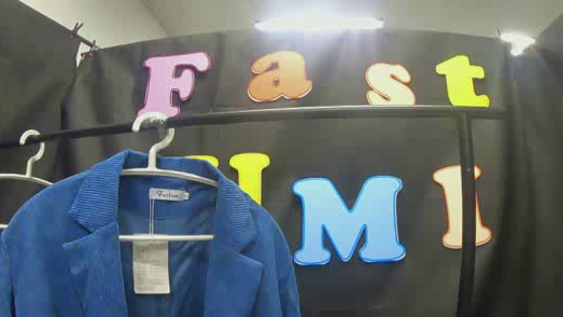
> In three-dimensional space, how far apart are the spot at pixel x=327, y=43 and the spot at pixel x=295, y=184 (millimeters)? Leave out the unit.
635
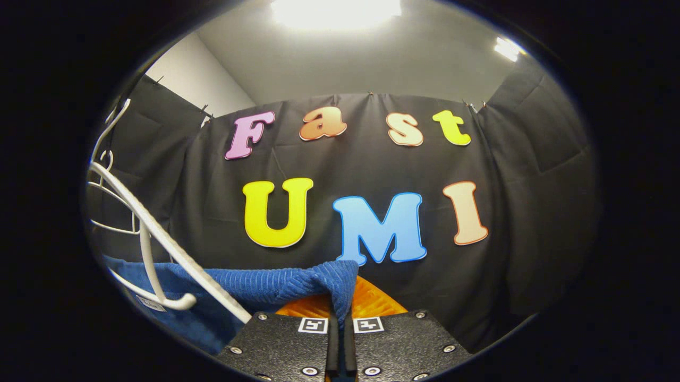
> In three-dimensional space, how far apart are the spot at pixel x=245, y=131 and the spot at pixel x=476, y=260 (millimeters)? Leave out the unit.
1281
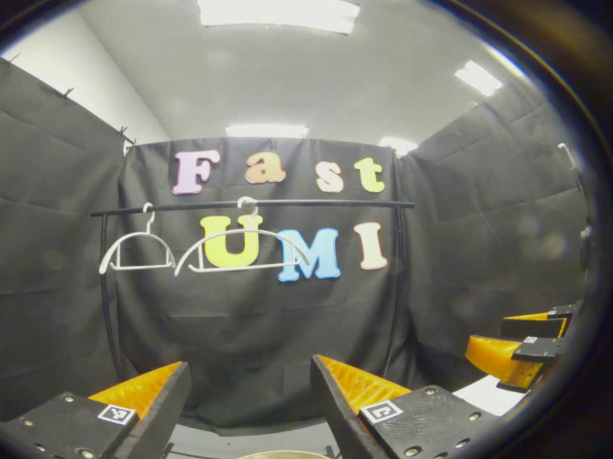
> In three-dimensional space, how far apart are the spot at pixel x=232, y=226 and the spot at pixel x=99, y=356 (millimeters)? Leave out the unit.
1049
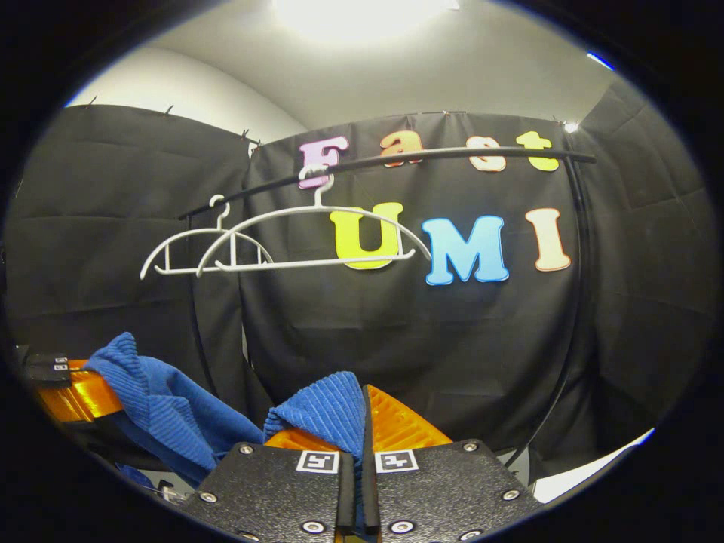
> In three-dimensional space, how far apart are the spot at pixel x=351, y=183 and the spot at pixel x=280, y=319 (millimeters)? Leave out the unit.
756
